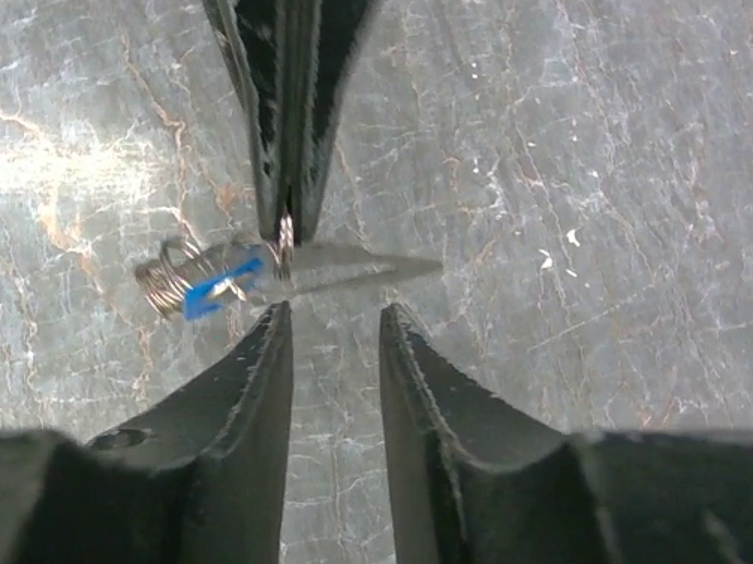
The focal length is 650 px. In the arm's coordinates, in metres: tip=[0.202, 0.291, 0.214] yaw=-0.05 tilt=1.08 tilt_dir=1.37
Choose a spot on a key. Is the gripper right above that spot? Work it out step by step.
Key: pixel (364, 270)
Going straight down, the gripper lands at: (238, 336)
Gap right in the picture ≈ 0.070 m
Gap up in the picture ≈ 0.038 m
Picture right, in the arm's axes = (cos(yaw), sin(yaw)) = (cos(-0.05), sin(-0.05)) = (0.999, -0.050)
Picture up, in the arm's axes = (-sin(yaw), cos(yaw)) = (0.050, 0.999)
Move = gap right * picture right + gap up * picture up = 0.070 * (0.999, -0.050) + 0.038 * (0.050, 0.999) = (0.072, 0.034) m
Target = tip + move = (0.202, 0.291) + (0.072, 0.034) = (0.274, 0.325) m
Length of the move = sqrt(0.072^2 + 0.034^2) = 0.080 m
Lined up (within 0.02 m)? 0.080 >= 0.02, so no
